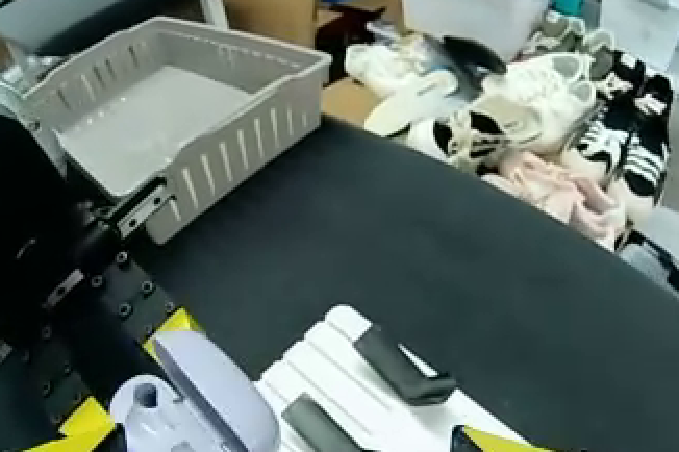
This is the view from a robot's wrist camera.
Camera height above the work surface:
27.3cm.
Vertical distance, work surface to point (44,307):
13.9cm.
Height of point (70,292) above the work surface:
13.9cm.
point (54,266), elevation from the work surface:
14.7cm.
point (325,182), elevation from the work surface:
0.0cm.
